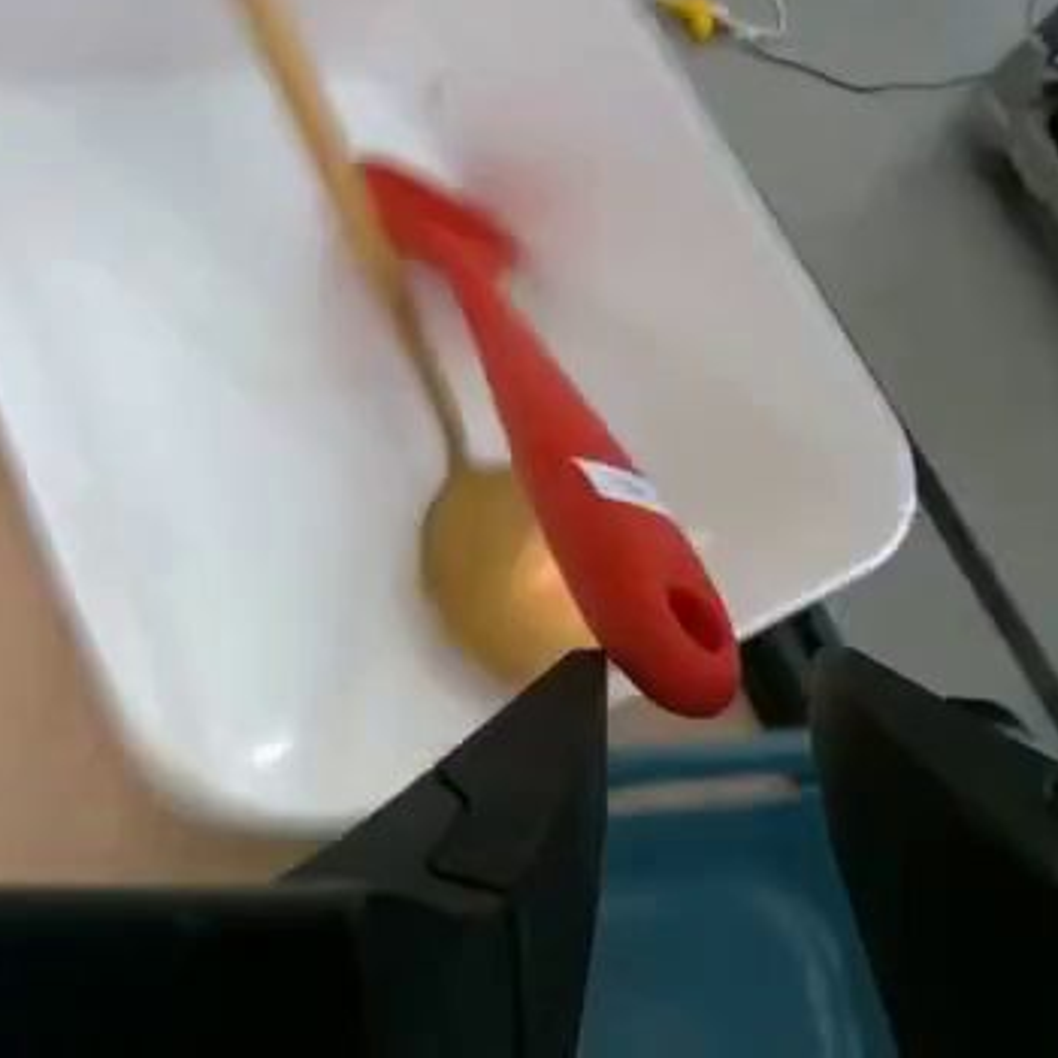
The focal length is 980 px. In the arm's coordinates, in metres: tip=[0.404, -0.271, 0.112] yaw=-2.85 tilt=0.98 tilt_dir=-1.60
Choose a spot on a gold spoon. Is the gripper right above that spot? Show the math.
Gold spoon: pixel (491, 572)
Spot straight below the gripper: (441, 871)
Gap right in the image ~ -0.002 m
Gap up in the image ~ 0.054 m
Image right, in the arm's axes = (cos(yaw), sin(yaw)) = (cos(-2.85), sin(-2.85)) = (-0.958, -0.287)
Image up, in the arm's axes = (-sin(yaw), cos(yaw)) = (0.287, -0.958)
Move = gap right * image right + gap up * image up = -0.002 * (-0.958, -0.287) + 0.054 * (0.287, -0.958) = (0.017, -0.051) m
Target = tip + move = (0.404, -0.271) + (0.017, -0.051) = (0.421, -0.322) m
Length of the move = sqrt(0.017**2 + (-0.051)**2) = 0.054 m
Lined up (within 0.02 m)? 0.054 >= 0.02, so no
